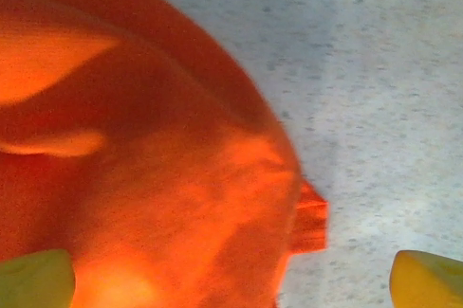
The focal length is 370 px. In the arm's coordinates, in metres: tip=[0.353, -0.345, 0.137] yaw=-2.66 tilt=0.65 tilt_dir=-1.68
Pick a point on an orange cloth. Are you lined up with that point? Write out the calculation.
Orange cloth: at (93, 128)
Going straight down, the gripper lands at: (174, 227)
Gap right in the picture ≈ -0.030 m
Gap up in the picture ≈ 0.039 m
Picture right, in the arm's axes = (cos(yaw), sin(yaw)) = (cos(-2.66), sin(-2.66)) = (-0.886, -0.463)
Picture up, in the arm's axes = (-sin(yaw), cos(yaw)) = (0.463, -0.886)
Move = gap right * picture right + gap up * picture up = -0.030 * (-0.886, -0.463) + 0.039 * (0.463, -0.886) = (0.045, -0.021) m
New position = tip + move = (0.353, -0.345) + (0.045, -0.021) = (0.398, -0.366) m
Length of the move = sqrt(0.045^2 + (-0.021)^2) = 0.050 m
Lined up (within 0.02 m)? 0.050 >= 0.02, so no
